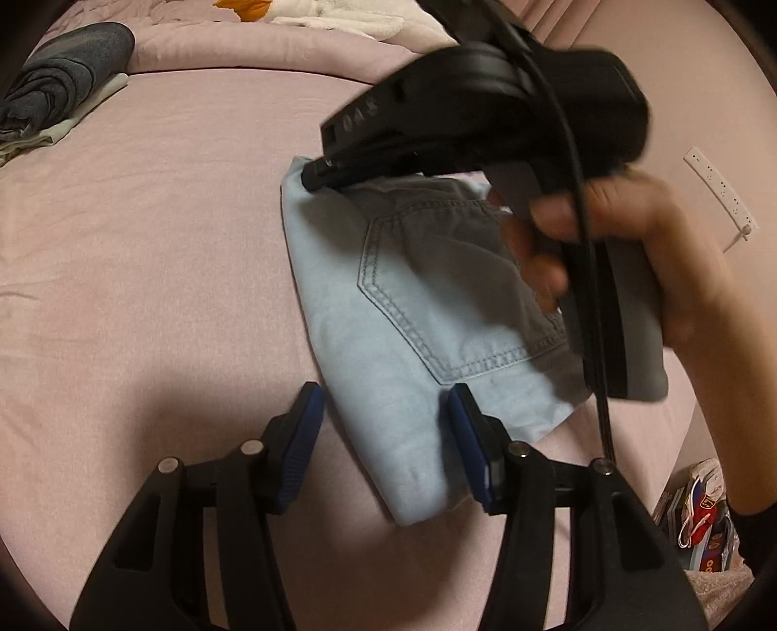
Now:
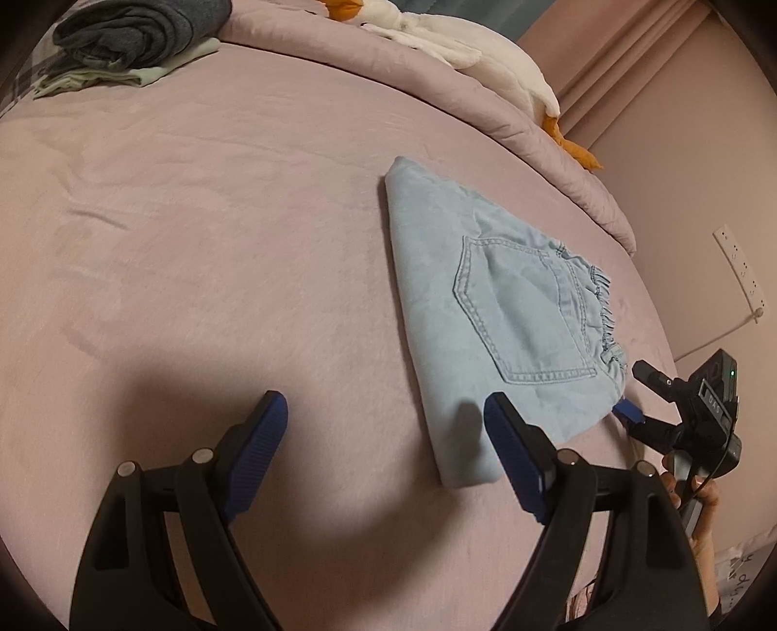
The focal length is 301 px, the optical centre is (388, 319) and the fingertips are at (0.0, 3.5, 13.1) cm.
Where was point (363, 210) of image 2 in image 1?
[266, 211]
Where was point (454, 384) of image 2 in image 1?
[372, 401]
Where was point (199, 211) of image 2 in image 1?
[95, 261]
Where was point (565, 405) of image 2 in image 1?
[534, 389]
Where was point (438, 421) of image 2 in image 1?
[365, 449]
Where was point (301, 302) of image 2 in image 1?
[194, 336]
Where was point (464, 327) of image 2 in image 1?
[377, 327]
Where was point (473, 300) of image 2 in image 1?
[386, 289]
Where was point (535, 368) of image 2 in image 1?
[486, 352]
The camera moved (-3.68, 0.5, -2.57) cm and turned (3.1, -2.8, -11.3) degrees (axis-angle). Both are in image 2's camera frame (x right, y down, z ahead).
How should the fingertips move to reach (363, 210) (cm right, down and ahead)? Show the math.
In image 1: (266, 211)
Lens distortion: too large to triangulate
Depth by eye ~ 19.1 cm
Right of the camera ~ -1.7 cm
Down from the camera ~ -7.3 cm
From the fingertips = (right, down, depth) - fingertips = (-1.7, -7.3, 19.1) - (0.0, 3.5, 13.1) = (-1.7, -10.8, 6.0) cm
Is that point where the fingertips would close? no
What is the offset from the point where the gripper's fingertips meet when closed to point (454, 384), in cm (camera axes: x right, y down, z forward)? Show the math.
In image 1: (372, 401)
Lens distortion: small
Corrected for the turn = (372, 401) rotated by (-3.1, 2.8, 11.3) degrees = (369, 415)
Disparity in x = 369 - 454 = -85 px
Pixels from centre = 369 - 388 = -19 px
Depth = (focal length * move right - pixels from centre * move ahead) / disparity = (301 * (-3.68) - (-19) * (-2.57)) / (-85) = (-1107.68 - 48.83) / (-85) = -1156.51 / (-85) = 13.6 cm
Right of the camera = (x - centre x) * depth / focal length = (454 - 388) * 13.6 / 301 = 3.0 cm
Down from the camera = (y - centre y) * depth / focal length = (384 - 319) * 13.6 / 301 = 2.9 cm
From the fingertips = (right, down, depth) - fingertips = (3.0, 2.9, 13.6) - (0.0, 3.5, 13.1) = (3.0, -0.6, 0.5) cm
Is that point where the fingertips would close? maybe
